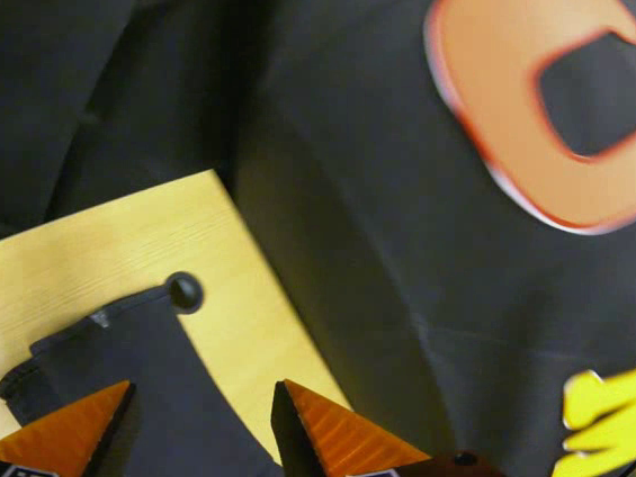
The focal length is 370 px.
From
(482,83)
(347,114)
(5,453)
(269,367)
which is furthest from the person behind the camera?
(269,367)

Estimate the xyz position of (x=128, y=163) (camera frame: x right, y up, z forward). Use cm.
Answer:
(-34.2, 16.3, 58.5)

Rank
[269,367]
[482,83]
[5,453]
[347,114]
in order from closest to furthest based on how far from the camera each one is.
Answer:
[5,453], [482,83], [347,114], [269,367]

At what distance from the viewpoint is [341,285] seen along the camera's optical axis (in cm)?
46.5

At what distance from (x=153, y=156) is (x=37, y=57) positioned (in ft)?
0.951

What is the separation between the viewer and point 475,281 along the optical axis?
0.371 meters

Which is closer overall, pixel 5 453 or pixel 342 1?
pixel 5 453

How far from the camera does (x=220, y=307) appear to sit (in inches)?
18.10

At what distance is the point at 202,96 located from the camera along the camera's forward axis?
0.487 meters

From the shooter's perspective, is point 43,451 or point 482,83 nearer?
point 43,451

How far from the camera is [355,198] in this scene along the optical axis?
0.402m

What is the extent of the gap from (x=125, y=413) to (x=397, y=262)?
0.343 m

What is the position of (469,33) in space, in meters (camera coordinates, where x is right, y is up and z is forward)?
(0.165, 0.218, 0.275)

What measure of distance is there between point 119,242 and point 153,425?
25.3 cm

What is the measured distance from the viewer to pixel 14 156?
50.1 cm

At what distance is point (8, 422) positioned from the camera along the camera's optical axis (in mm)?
204

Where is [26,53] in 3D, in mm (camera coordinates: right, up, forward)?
(-404, 331, 336)

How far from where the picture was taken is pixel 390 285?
0.423 metres

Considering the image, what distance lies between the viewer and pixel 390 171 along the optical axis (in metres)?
0.371

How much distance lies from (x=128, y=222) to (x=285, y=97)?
263mm

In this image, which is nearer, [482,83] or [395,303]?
[482,83]

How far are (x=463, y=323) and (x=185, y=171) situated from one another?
499 millimetres

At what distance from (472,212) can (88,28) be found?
1.819ft
